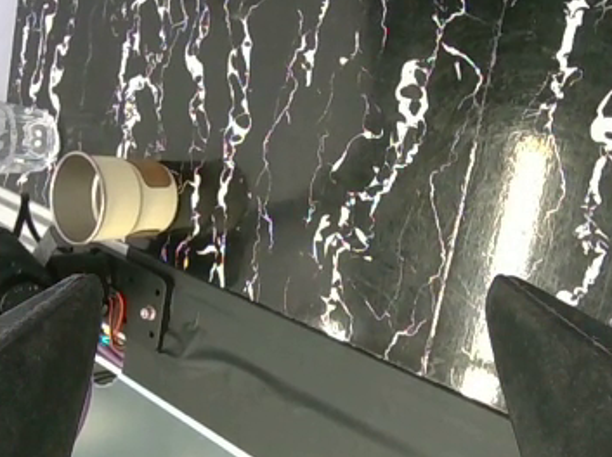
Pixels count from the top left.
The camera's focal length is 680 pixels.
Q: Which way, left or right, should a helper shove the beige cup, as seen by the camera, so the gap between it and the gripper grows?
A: left
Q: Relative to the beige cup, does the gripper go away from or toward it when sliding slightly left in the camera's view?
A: toward
